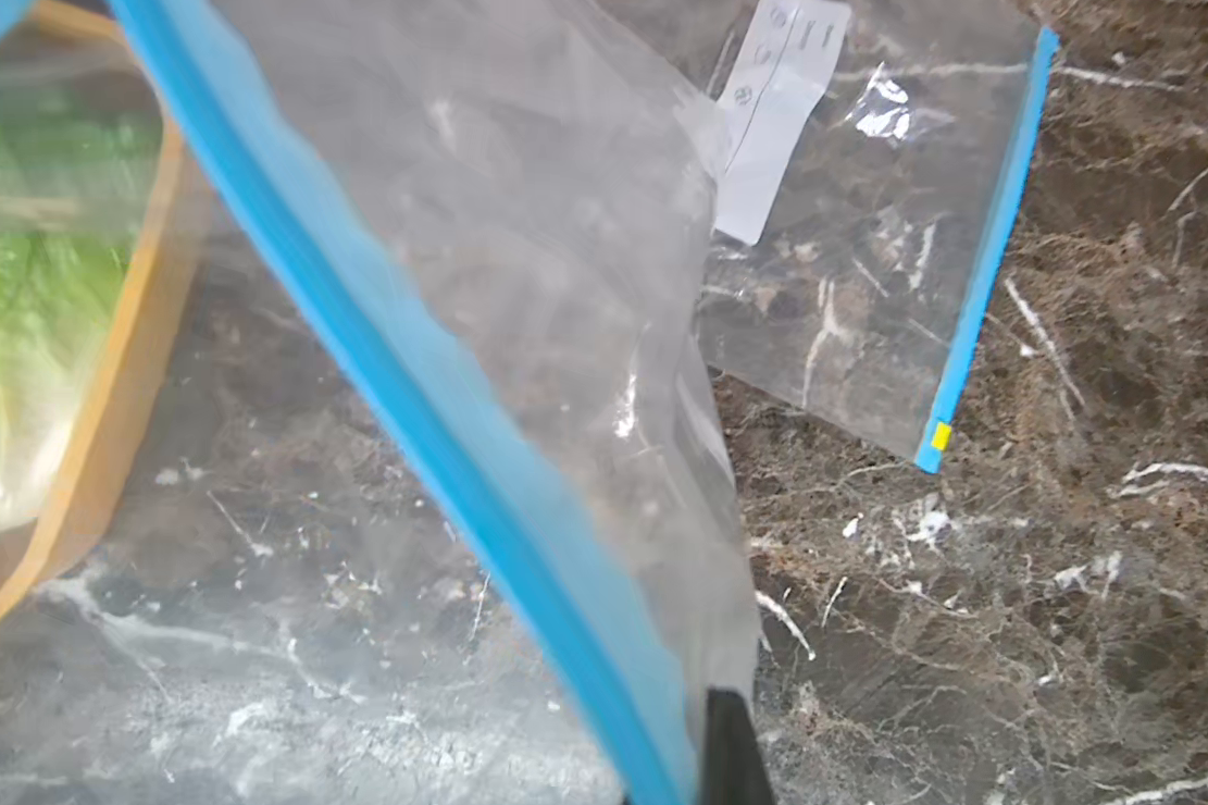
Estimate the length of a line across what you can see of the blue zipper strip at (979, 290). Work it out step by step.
Physical size: about 26.6 cm
Edge pixels: (927, 471), (1054, 34)
Size in pixels = sqrt((1054 - 927)^2 + (471 - 34)^2) = 455 px
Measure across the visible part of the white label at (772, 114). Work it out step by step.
Physical size: about 4.9 cm
Edge pixels: (722, 94), (802, 127)
Size in pixels = sqrt((802 - 722)^2 + (127 - 94)^2) = 87 px
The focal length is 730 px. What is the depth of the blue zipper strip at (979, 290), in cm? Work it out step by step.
Distance = focal length * physical size / size in pixels = 730 * 26.6 / 455 = 42.7 cm
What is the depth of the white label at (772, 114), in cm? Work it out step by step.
Distance = focal length * physical size / size in pixels = 730 * 4.9 / 87 = 41.1 cm
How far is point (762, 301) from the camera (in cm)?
41.3
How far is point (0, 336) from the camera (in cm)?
28.0
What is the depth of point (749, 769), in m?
0.079
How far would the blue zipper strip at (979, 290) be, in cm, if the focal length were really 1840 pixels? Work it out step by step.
Distance = focal length * physical size / size in pixels = 1840 * 26.6 / 455 = 107.6 cm
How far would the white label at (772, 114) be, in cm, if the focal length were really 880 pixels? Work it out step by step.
Distance = focal length * physical size / size in pixels = 880 * 4.9 / 87 = 49.6 cm
